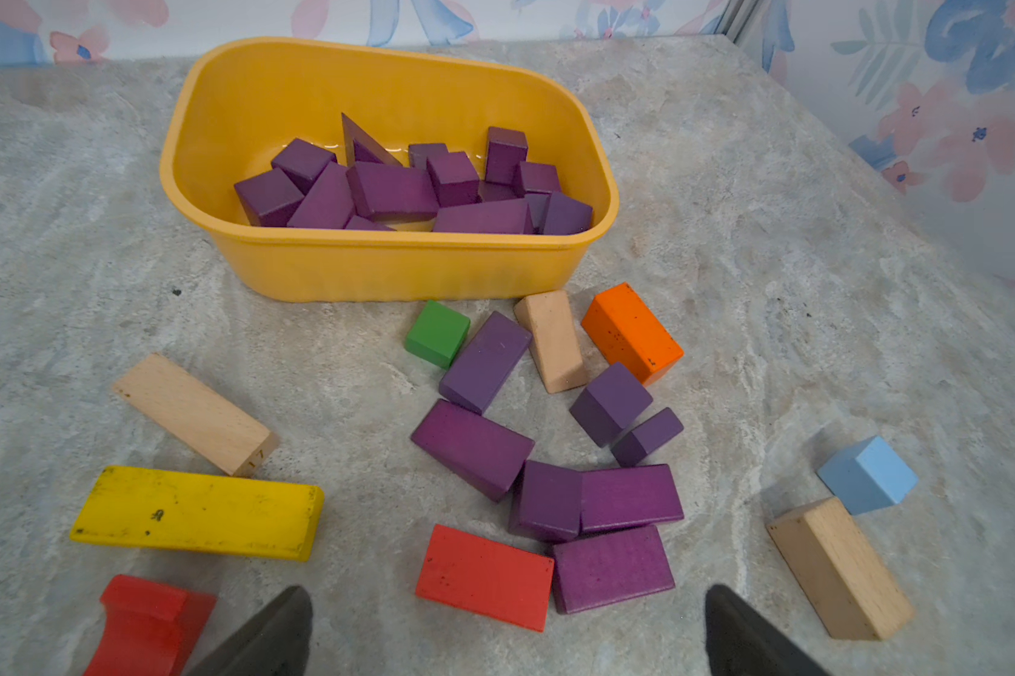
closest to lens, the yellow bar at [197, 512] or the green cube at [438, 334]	yellow bar
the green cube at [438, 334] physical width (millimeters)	30
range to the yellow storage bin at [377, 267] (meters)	0.22
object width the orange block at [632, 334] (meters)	0.04
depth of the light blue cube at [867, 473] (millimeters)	238
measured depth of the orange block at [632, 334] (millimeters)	251
